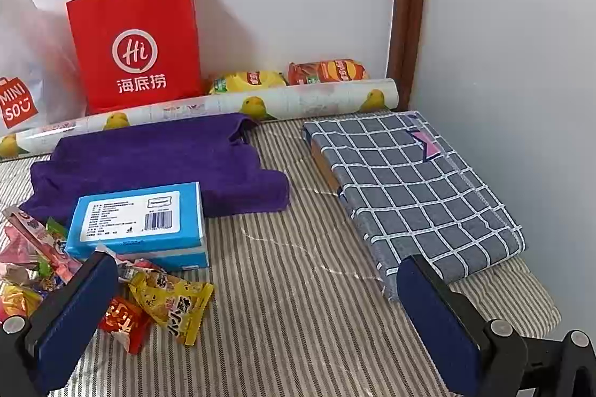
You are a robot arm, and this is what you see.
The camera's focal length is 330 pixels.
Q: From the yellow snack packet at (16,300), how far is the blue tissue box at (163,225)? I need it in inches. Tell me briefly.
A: ~7.0 inches
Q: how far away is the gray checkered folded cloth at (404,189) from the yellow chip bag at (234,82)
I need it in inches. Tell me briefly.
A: 15.4 inches
